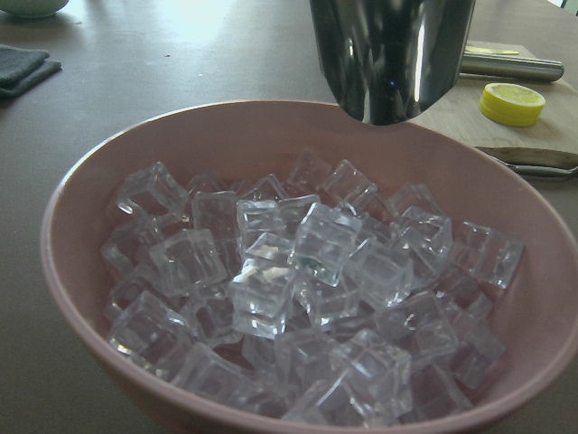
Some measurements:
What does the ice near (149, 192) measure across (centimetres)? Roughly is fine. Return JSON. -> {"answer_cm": 3}
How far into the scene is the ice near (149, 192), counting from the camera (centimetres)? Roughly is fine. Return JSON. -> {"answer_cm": 20}
